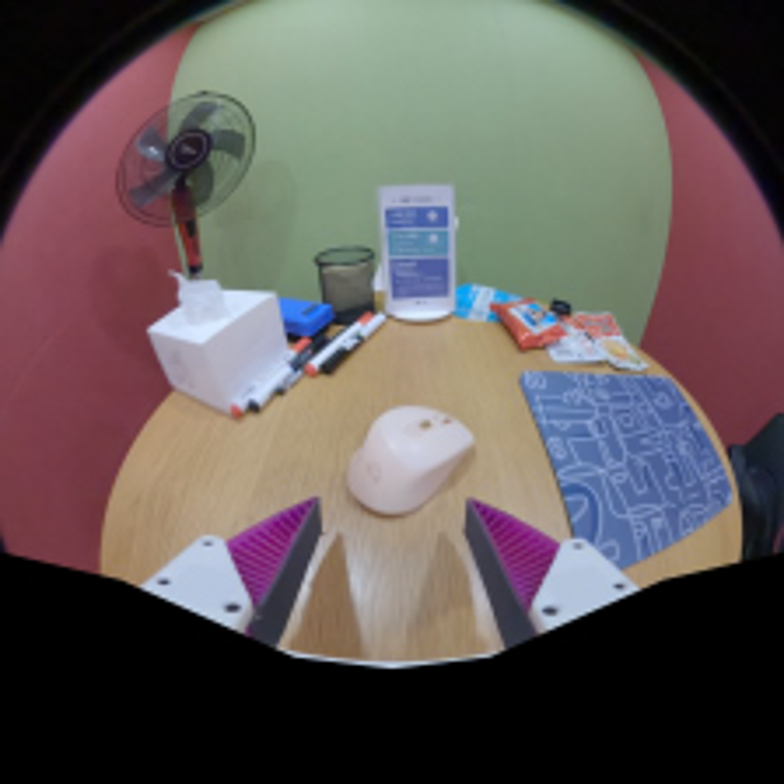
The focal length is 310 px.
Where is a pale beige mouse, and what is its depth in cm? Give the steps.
Pixel: (407, 453)
Edges: (368, 430), (438, 483)
Size in the image = sqrt((438 - 368)**2 + (483 - 430)**2) = 88 px
Real size ~ 6.7 cm
Distance = focal length * real size / size in the image = 310 * 6.7 / 88 = 23.6 cm
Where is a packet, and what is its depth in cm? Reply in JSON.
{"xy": [530, 323], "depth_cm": 39.5}
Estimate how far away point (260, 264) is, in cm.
117.9
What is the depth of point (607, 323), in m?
0.435
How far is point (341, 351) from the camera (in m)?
0.366
